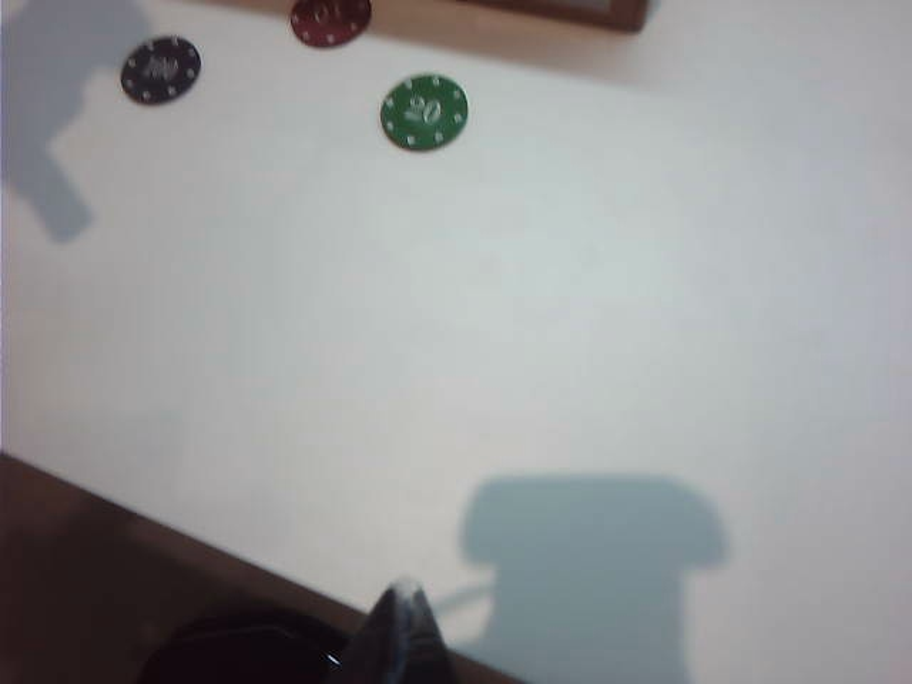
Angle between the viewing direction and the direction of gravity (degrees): 20°
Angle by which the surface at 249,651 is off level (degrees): 1°
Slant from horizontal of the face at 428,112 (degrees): 1°
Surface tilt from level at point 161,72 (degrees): 0°
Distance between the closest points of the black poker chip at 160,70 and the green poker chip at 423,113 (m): 0.091 meters
